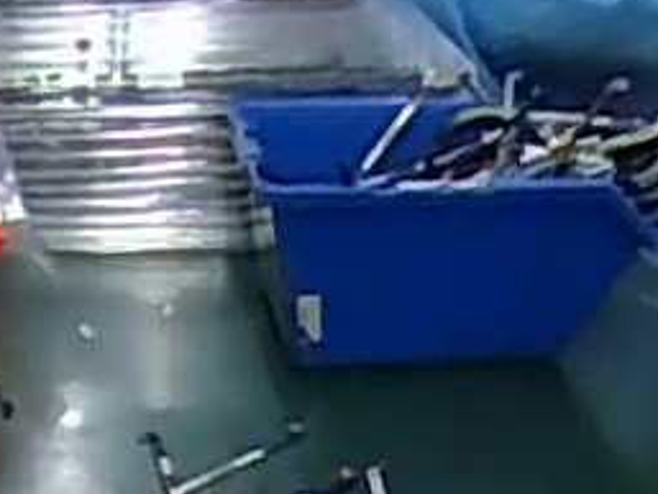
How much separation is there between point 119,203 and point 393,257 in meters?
0.149

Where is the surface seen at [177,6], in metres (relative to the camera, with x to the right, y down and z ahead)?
(-0.070, -0.111, 0.735)

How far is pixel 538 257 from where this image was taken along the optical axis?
47.1 cm

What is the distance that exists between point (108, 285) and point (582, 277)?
179 millimetres

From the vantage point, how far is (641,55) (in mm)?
757

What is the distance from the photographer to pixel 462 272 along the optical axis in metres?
0.468

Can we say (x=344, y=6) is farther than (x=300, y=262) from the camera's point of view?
Yes

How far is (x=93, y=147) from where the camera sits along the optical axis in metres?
0.574

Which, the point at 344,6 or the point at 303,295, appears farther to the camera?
the point at 344,6

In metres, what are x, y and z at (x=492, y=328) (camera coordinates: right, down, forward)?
(0.050, 0.025, 0.484)

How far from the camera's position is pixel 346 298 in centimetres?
47.1

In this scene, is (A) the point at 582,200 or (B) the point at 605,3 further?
(B) the point at 605,3

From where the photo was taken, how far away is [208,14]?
0.722 metres

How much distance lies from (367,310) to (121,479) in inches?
3.91

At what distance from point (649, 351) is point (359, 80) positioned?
16.2 cm

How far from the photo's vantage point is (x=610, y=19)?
29.10 inches

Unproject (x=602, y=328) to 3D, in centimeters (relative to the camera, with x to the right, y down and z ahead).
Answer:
(8.5, 2.6, 49.3)

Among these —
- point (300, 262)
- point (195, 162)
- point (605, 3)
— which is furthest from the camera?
point (605, 3)

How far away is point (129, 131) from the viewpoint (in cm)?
57.4

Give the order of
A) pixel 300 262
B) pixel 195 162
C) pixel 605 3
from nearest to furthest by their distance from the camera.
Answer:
pixel 300 262
pixel 195 162
pixel 605 3

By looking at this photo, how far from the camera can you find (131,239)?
0.580 meters

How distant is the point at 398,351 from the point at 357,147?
90 mm

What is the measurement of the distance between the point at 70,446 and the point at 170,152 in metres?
0.168
